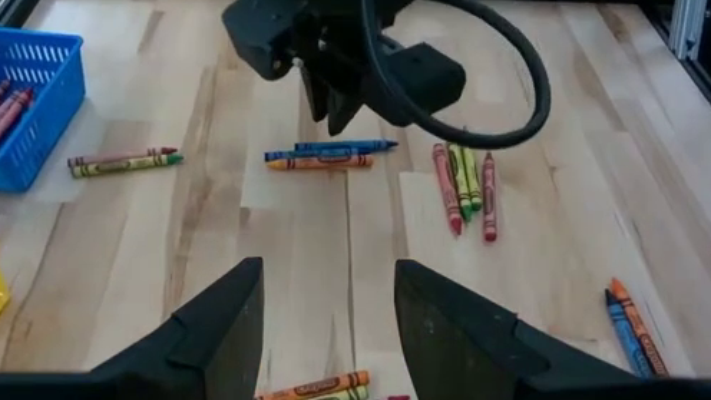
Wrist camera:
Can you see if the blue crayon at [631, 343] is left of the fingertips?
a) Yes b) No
b
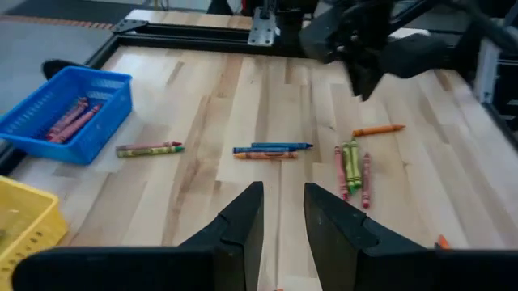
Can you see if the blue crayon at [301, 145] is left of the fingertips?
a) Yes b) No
b
